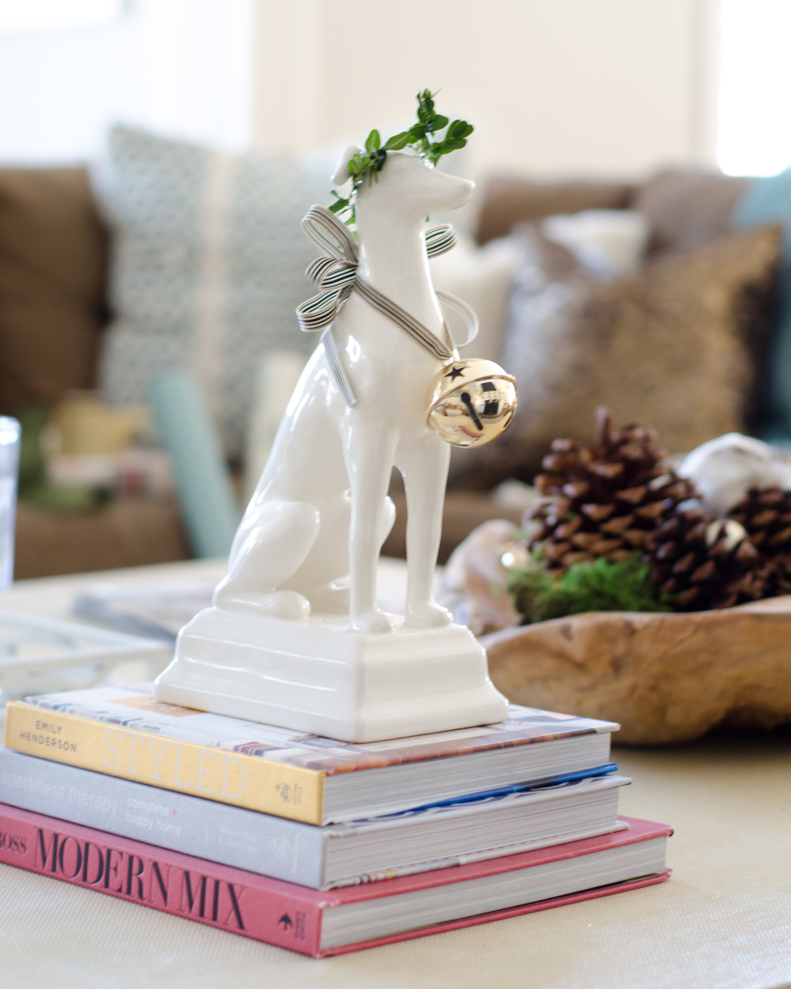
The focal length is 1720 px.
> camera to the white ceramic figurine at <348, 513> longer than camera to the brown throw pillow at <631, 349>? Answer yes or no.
no
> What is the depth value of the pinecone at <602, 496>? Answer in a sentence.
It's 1.20 m away.
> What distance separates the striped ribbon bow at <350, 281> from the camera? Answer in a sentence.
It's roughly 0.92 m from the lens.
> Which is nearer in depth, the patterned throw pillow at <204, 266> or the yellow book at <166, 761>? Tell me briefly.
Should be the yellow book.
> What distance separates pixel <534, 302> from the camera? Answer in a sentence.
I'd say 2.45 m.
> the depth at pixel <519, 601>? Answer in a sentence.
It's 1.21 m away.
